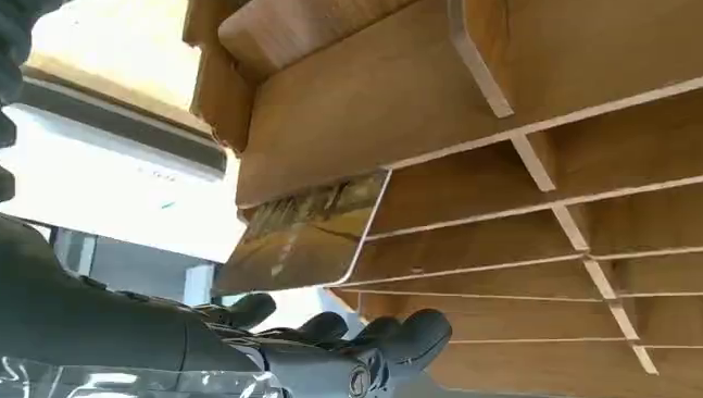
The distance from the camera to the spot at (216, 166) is 11 inches.
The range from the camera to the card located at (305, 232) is 5 inches.
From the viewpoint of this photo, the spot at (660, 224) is 5 inches away.
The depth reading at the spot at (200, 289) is 159 inches.
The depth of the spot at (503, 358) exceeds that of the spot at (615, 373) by 1 inch.
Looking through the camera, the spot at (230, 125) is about 7 inches away.
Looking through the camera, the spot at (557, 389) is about 8 inches away.
